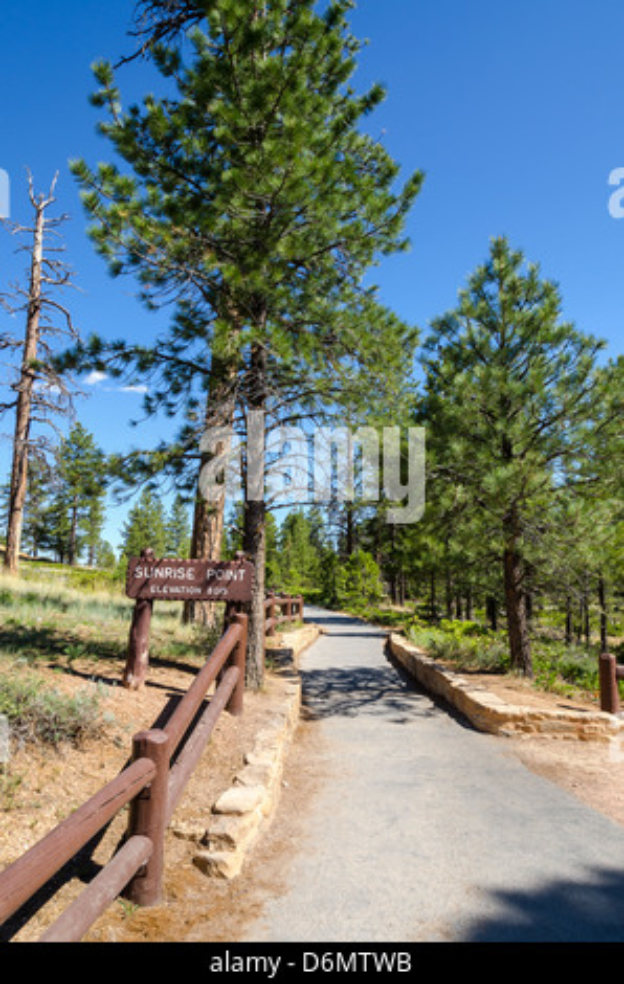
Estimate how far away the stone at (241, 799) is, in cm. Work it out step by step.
Edges: (215, 801), (263, 801)
True size ≈ 33.1 cm
Size in pixels = 263 - 215 = 48 px
Focal length ≈ 580 px
Distance from the camera = focal length × true size / size in pixels = 580 × 33.1 / 48 = 400.0 cm
